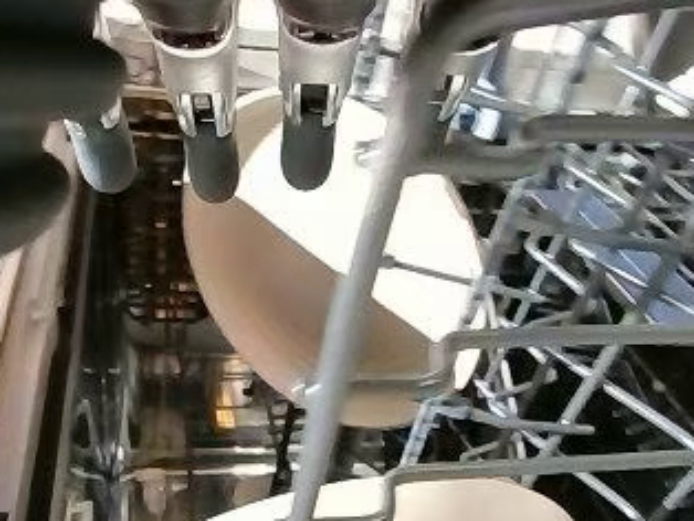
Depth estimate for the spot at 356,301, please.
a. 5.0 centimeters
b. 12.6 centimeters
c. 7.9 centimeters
b. 12.6 centimeters
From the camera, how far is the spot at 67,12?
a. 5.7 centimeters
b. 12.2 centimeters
a. 5.7 centimeters
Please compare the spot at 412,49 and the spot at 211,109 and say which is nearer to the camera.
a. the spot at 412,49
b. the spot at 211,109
a. the spot at 412,49
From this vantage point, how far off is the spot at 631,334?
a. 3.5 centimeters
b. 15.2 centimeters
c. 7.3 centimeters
b. 15.2 centimeters
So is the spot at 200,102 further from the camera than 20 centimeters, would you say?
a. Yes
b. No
b. No
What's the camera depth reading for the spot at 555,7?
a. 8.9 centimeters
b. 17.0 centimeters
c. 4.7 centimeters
a. 8.9 centimeters
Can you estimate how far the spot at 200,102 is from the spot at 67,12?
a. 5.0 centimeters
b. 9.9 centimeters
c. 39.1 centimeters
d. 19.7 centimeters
b. 9.9 centimeters
